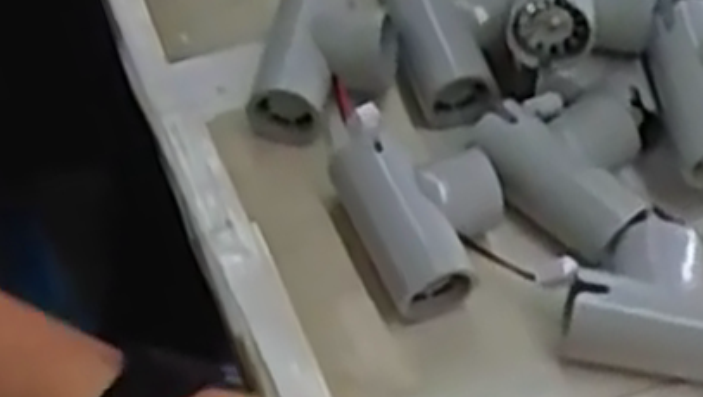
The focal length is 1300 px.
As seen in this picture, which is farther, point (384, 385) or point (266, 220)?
point (266, 220)

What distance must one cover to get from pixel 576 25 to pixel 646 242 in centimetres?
9.5

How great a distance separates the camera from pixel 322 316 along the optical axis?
0.536 meters

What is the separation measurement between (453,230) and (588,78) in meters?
0.106

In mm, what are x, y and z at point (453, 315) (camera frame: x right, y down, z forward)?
(40, 46, 518)

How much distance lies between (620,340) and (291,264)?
14.1 centimetres

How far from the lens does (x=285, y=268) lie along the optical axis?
549 millimetres

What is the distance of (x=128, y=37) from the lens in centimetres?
62.6

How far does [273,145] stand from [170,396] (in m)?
0.210

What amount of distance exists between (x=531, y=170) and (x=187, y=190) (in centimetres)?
14.4

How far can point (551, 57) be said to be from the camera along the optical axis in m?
0.558

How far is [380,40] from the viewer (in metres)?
0.571

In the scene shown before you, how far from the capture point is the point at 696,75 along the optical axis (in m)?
0.546

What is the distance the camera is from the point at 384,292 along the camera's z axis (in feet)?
1.701

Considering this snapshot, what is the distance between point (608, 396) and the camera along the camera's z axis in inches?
19.54

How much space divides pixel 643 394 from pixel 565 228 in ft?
0.238

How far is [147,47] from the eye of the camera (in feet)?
2.035

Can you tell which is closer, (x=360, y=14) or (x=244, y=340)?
(x=244, y=340)

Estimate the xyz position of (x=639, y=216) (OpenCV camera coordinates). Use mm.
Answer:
(113, 7, 521)

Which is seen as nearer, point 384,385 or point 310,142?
point 384,385

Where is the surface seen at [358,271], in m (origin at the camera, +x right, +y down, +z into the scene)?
(0.003, 0.030, 0.535)
